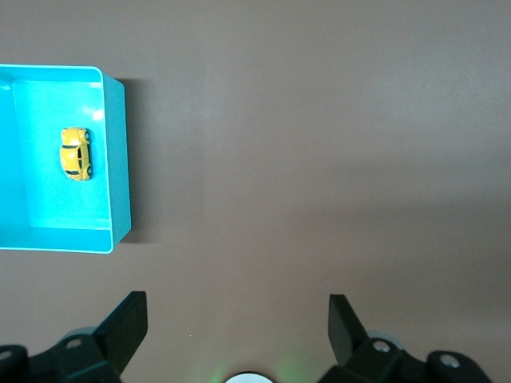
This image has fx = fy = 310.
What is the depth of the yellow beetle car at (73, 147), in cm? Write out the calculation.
Actual size ≈ 10.3 cm
Edge pixels: (72, 127), (77, 180)
Size in pixels = √((77 − 72)² + (180 − 127)²) = 53 px
Distance = focal length × actual size / size in pixels = 310 × 10.3 / 53 = 60.2 cm
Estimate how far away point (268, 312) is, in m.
0.68
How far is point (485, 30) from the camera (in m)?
0.56
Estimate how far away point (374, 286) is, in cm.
66.5
